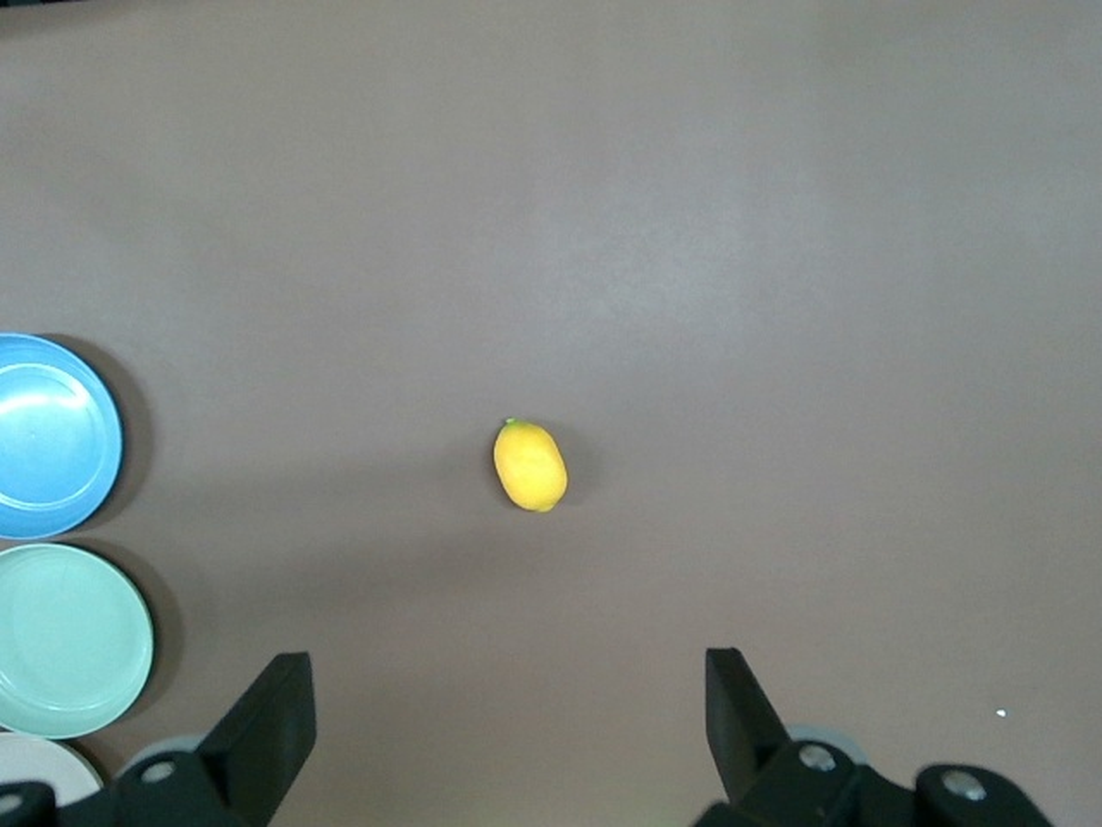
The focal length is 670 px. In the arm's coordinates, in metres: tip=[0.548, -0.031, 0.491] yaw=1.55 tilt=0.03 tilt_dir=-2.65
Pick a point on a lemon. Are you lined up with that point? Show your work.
Lemon: pixel (529, 464)
Where the gripper would land: (546, 437)
Offset right in the image ≈ -0.015 m
Offset up in the image ≈ -0.021 m
Image right, in the arm's axes = (cos(yaw), sin(yaw)) = (cos(1.55), sin(1.55)) = (0.021, 1.000)
Image up, in the arm's axes = (-sin(yaw), cos(yaw)) = (-1.000, 0.021)
Move = offset right × image right + offset up × image up = -0.015 × (0.021, 1.000) + (-0.021) × (-1.000, 0.021) = (0.021, -0.015) m
New position = tip + move = (0.548, -0.031) + (0.021, -0.015) = (0.569, -0.046) m
Length of the move = √(0.021² + (-0.015)²) = 0.026 m
Lined up (within 0.02 m)? 0.026 ≥ 0.02, so no
